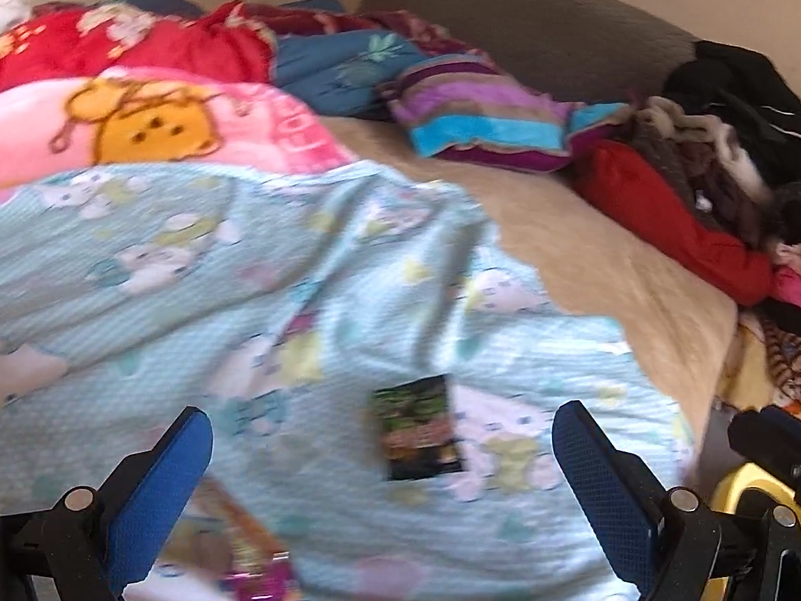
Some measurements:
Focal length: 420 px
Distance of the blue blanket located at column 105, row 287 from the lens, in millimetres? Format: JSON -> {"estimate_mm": 266}
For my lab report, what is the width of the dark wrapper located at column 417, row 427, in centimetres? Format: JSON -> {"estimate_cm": 4.5}
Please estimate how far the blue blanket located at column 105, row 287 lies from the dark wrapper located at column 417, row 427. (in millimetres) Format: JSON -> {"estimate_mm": 243}
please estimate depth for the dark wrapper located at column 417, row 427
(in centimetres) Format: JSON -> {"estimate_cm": 24.0}
